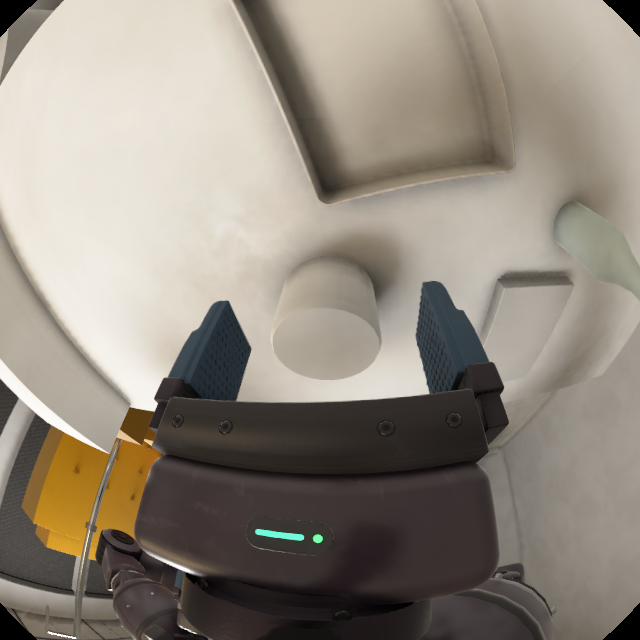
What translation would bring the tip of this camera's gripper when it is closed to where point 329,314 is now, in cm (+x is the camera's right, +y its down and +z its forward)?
(0.5, -0.4, 8.5)

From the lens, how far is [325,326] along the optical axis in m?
0.226

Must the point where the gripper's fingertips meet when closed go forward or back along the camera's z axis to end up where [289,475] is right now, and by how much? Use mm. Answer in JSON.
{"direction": "back", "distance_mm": 77}

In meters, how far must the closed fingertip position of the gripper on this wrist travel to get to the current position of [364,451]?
0.083

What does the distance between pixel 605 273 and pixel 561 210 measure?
0.097 m

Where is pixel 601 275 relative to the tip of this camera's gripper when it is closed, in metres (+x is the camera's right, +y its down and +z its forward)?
(0.292, -0.046, 0.018)

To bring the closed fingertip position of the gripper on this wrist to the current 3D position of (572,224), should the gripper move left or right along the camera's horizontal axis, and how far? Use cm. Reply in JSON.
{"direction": "right", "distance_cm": 28.3}

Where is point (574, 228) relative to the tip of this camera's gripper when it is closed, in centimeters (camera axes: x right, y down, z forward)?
(28.2, -10.2, 4.2)

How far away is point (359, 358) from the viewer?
253 mm

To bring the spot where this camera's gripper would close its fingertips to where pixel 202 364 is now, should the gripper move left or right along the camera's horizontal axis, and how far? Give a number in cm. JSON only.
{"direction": "left", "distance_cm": 5.1}

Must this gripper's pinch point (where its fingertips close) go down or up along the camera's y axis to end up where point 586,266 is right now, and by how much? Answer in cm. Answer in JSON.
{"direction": "up", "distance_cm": 5.9}

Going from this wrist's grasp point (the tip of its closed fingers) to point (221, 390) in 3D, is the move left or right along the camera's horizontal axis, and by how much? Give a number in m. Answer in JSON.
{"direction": "left", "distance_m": 0.049}

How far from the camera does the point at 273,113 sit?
0.573ft

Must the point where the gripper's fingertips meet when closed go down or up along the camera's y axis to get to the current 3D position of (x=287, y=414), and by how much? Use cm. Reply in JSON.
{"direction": "down", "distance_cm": 2.6}

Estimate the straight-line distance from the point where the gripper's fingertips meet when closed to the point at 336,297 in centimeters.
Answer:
9.1

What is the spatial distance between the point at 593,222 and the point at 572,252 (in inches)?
1.95

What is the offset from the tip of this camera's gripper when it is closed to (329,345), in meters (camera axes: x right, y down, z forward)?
(0.006, 0.024, 0.111)

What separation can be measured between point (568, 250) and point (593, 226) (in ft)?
0.177

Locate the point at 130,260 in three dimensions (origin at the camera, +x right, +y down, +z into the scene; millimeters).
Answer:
(-263, -83, 284)

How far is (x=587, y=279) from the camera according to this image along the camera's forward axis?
24.6cm
